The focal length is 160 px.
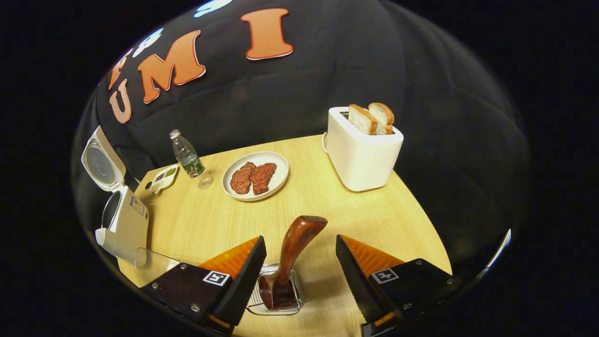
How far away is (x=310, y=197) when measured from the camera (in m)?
0.358

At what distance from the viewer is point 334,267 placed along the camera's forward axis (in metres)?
0.217

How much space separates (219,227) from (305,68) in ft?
1.969

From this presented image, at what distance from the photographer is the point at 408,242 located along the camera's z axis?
22.2 cm

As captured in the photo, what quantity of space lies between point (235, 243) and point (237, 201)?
131 millimetres

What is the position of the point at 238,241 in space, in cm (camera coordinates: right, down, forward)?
(-12.9, 17.4, 27.6)

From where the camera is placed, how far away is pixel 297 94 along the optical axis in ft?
1.637

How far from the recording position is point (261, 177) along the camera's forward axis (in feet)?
1.338

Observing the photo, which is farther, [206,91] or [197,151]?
[197,151]

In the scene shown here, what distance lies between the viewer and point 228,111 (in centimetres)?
50.0

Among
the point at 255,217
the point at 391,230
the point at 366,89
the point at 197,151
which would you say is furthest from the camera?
the point at 197,151

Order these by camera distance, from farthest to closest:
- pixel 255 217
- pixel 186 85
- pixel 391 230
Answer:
pixel 186 85, pixel 255 217, pixel 391 230

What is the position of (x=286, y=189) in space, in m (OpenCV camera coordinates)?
(-0.034, 0.060, 0.389)

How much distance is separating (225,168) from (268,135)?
0.228m

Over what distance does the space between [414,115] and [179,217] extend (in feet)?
3.119

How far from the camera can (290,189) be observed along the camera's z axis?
0.388 metres

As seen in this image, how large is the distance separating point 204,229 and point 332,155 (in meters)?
0.407

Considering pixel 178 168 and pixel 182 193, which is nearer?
pixel 182 193

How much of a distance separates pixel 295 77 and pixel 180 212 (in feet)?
2.047

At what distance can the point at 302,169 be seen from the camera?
445 millimetres

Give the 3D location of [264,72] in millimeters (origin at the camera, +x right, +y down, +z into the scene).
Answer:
(-119, -372, 420)

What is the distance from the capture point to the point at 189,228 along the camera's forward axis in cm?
30.1

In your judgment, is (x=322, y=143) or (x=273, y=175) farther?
(x=322, y=143)
